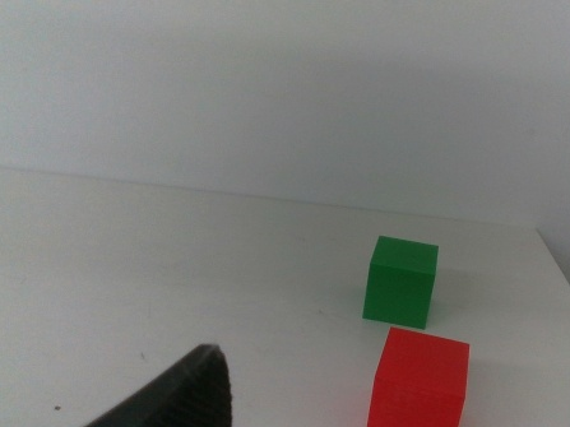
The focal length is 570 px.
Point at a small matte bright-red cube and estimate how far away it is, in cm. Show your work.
Pixel: (416, 394)
Opposite edges: (374, 384), (463, 404)
Apparent size = sqrt((463 - 374)**2 + (404 - 384)**2) = 91 px
Real size ~ 4.9 cm
Depth = focal length * real size / apparent size = 570 * 4.9 / 91 = 30.7 cm
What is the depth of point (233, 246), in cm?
55.3
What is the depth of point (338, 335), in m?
0.434
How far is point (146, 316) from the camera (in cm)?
43.0
